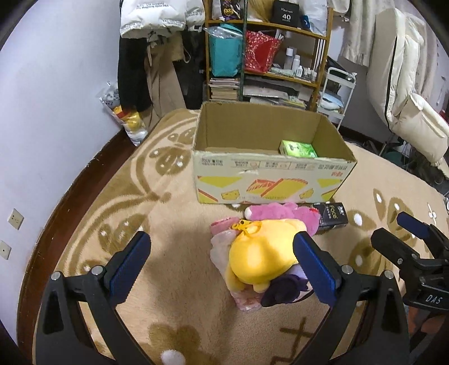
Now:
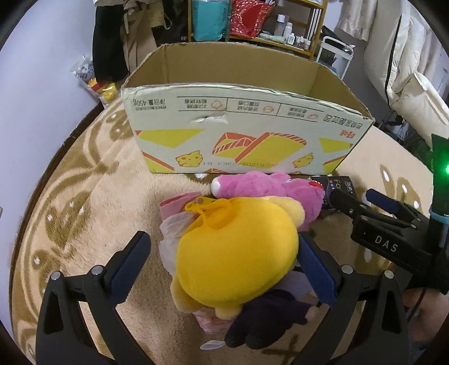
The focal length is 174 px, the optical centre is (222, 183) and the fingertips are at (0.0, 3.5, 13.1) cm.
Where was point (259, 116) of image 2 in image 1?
[278, 170]
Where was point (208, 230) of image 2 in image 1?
[249, 240]
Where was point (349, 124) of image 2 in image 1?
[337, 168]
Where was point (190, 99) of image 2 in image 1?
[238, 161]
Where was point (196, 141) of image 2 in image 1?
[236, 184]
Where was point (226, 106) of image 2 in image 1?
[259, 165]
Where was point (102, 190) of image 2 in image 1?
[158, 214]
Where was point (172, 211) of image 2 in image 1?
[221, 229]
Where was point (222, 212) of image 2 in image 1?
[257, 229]
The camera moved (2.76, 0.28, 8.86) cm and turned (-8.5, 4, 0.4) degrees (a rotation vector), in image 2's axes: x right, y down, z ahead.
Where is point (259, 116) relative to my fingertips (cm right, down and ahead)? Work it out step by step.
In image 1: (278, 170)
Lens distortion: too large to triangulate
Depth by eye: about 12.7 cm
Right of the camera: about 3.0 cm
Down from the camera: about -5.3 cm
From the fingertips = (right, down, depth) - fingertips = (3.0, -5.3, 12.7) - (0.0, 3.5, 13.1) = (3.0, -8.8, -0.4) cm
Between the fingers? no
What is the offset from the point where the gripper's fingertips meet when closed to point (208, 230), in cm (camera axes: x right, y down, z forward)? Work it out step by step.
In image 1: (249, 240)
Lens distortion: too large to triangulate
Depth by eye: about 11.6 cm
Right of the camera = (x - centre x) * depth / focal length = (208 - 222) * 11.6 / 174 = -0.9 cm
Down from the camera = (y - centre y) * depth / focal length = (230 - 183) * 11.6 / 174 = 3.1 cm
From the fingertips = (right, down, depth) - fingertips = (-0.9, 3.1, 11.6) - (0.0, 3.5, 13.1) = (-0.9, -0.4, -1.5) cm
Between the fingers? yes
